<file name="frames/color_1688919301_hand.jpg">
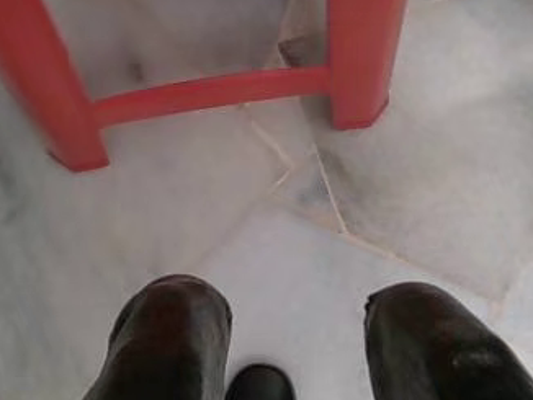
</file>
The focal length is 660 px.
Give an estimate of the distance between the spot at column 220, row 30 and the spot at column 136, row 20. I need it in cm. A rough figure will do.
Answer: 9
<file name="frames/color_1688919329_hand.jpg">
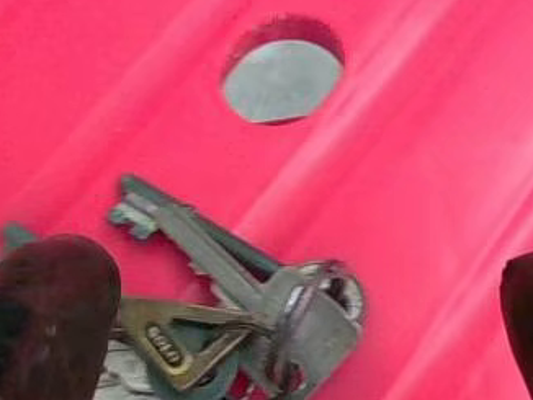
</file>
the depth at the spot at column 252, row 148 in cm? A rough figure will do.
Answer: 16
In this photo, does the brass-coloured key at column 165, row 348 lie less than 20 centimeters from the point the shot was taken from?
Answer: Yes.
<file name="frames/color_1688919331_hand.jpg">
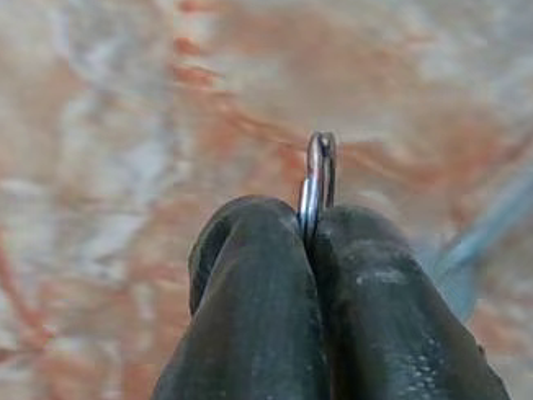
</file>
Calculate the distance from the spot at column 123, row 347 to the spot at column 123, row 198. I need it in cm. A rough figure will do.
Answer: 14
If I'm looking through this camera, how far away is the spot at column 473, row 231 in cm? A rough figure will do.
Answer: 47
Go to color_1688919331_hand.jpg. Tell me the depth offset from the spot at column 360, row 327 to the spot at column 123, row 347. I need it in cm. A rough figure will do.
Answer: 44
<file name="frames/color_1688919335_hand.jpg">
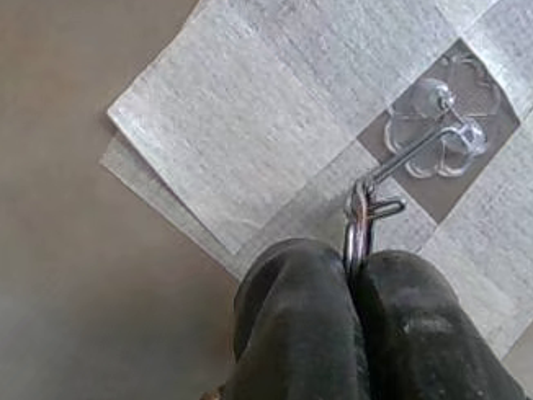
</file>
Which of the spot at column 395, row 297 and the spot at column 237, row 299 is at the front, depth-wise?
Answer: spot at column 395, row 297
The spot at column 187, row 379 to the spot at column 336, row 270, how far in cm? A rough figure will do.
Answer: 4
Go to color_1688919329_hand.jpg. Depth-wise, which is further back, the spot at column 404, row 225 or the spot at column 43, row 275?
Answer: spot at column 404, row 225
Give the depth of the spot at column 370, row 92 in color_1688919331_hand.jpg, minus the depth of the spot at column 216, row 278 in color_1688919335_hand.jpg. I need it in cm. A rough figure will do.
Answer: 29
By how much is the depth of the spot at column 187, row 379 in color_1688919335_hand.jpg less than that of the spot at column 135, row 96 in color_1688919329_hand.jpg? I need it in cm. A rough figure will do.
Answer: 5
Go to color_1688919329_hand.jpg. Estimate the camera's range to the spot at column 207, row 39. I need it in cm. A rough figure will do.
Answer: 17
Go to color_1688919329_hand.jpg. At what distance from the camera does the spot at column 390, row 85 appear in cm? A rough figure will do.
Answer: 16
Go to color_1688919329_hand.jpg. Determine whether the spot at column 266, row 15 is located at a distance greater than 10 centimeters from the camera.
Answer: Yes.
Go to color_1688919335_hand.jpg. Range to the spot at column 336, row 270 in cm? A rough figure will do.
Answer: 10
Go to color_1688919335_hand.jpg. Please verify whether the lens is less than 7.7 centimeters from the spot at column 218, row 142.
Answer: No.
